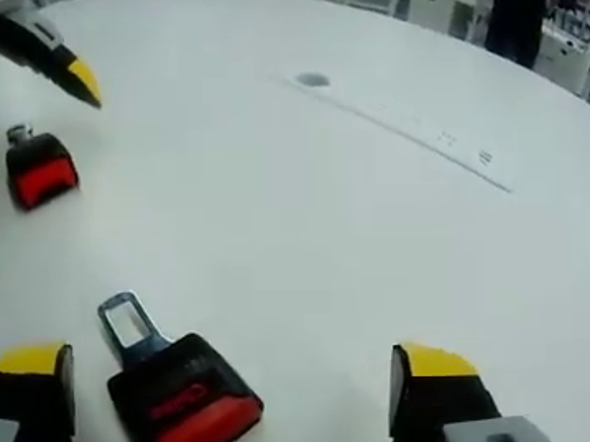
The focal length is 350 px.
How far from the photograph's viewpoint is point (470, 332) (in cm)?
17.9

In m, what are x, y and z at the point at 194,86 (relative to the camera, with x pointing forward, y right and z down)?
(0.381, -0.116, -0.162)

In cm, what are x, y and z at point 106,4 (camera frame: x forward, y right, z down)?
(90.5, -62.2, -76.4)

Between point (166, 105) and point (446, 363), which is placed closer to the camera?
point (446, 363)

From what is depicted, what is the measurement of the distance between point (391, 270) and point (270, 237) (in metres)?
0.079

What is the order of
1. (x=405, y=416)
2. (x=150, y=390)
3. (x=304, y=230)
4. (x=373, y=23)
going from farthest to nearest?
(x=373, y=23), (x=304, y=230), (x=150, y=390), (x=405, y=416)

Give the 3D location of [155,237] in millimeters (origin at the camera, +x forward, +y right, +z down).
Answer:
(203, -86, 11)

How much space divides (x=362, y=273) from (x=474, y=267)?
0.086m

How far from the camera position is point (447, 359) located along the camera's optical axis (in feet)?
0.279

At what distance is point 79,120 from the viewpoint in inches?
12.02

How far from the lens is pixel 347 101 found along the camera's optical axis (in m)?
0.385

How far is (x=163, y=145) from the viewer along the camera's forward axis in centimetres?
28.0

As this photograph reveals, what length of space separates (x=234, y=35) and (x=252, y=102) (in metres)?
0.299

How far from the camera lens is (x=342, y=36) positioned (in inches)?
24.76

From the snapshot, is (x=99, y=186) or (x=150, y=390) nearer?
(x=150, y=390)

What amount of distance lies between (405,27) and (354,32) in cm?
29.1

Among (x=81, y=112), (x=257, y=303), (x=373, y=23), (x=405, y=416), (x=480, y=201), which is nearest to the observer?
(x=405, y=416)

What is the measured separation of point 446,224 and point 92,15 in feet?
3.422

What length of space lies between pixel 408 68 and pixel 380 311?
1.593 feet

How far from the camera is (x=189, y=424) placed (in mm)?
106

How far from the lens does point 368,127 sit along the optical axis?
0.343 metres

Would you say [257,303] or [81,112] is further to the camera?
[81,112]

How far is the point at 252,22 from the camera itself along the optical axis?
2.144ft
